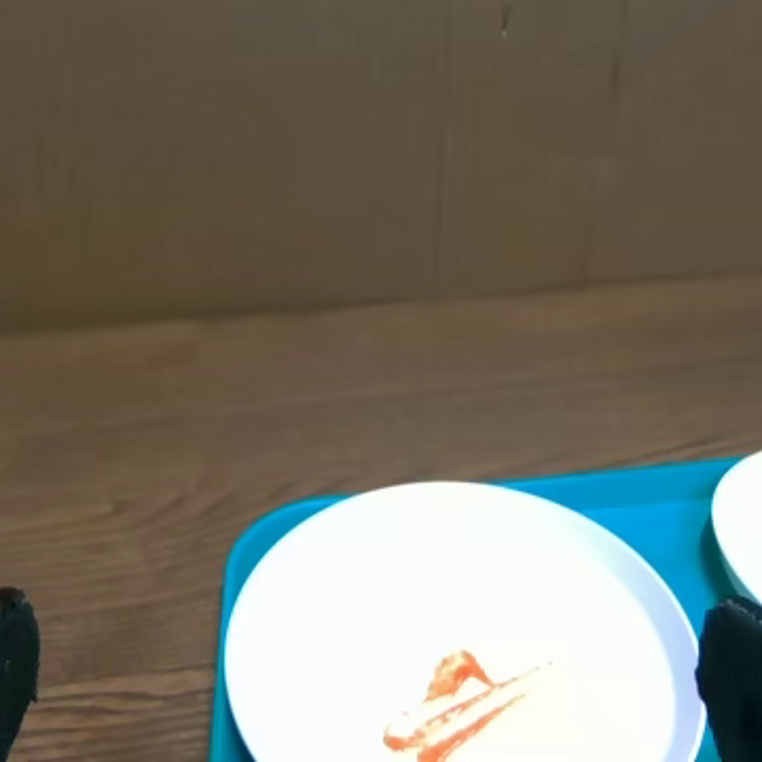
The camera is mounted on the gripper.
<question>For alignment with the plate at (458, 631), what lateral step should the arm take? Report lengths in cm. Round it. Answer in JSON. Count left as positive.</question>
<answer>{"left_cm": -4}</answer>
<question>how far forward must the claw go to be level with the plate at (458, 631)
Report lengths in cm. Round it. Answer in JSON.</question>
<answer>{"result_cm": 15}</answer>
